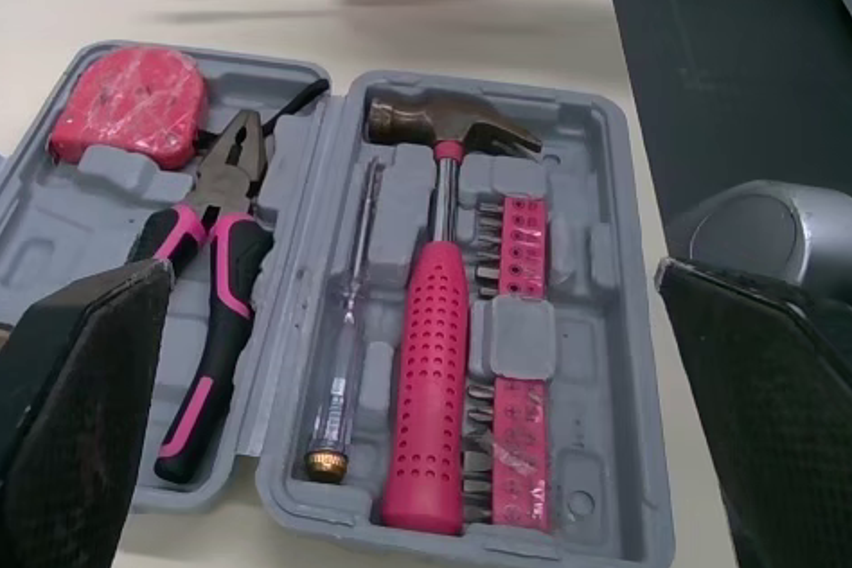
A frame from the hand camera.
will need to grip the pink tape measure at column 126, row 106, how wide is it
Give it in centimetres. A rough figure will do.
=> ~6 cm
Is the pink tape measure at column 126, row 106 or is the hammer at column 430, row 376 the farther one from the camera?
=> the pink tape measure
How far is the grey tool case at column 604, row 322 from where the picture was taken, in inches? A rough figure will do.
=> ~10 in
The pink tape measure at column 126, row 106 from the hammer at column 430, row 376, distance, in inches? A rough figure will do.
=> ~7 in
